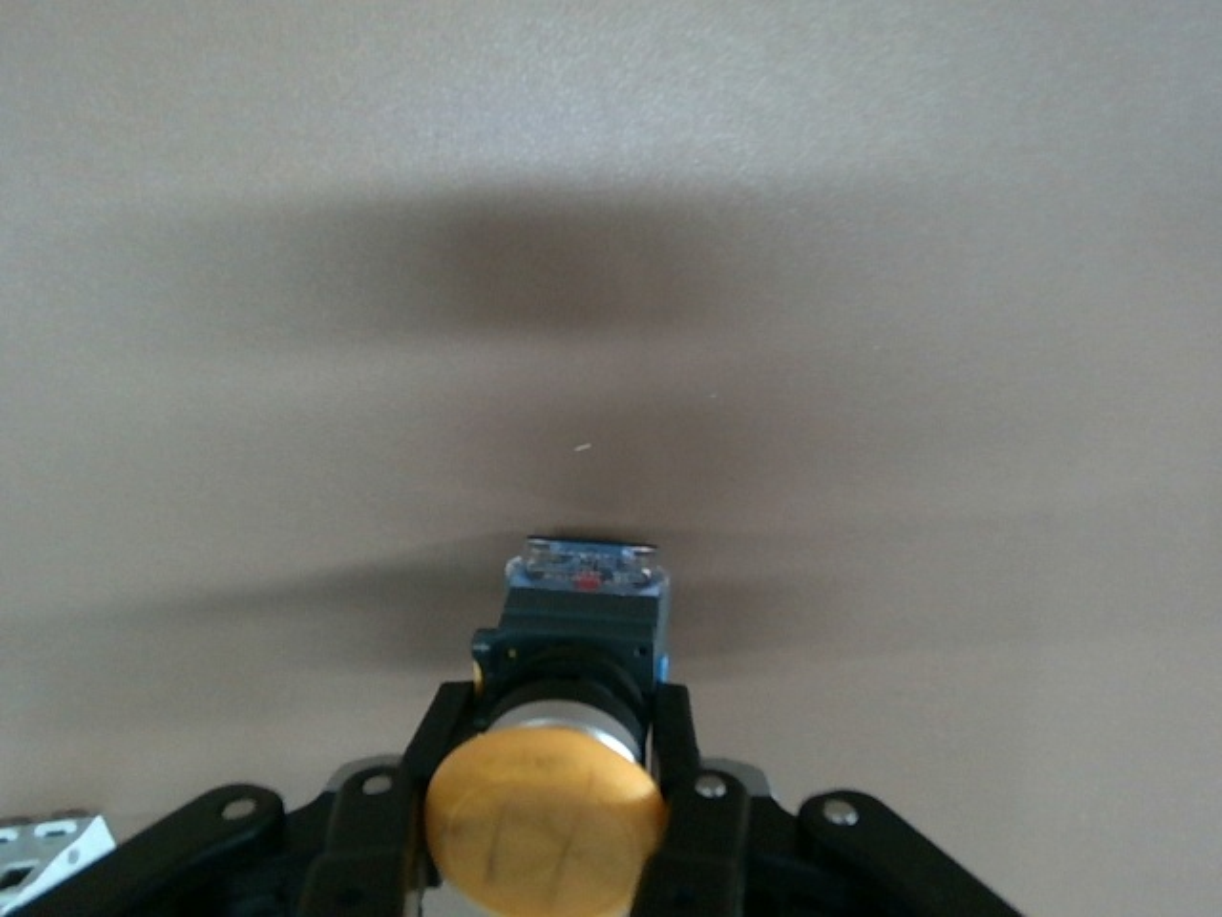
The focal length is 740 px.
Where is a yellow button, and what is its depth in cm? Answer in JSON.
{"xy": [545, 822], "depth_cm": 11.1}
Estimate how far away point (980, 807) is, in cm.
22.0
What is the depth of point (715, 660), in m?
0.201
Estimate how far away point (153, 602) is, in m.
0.192
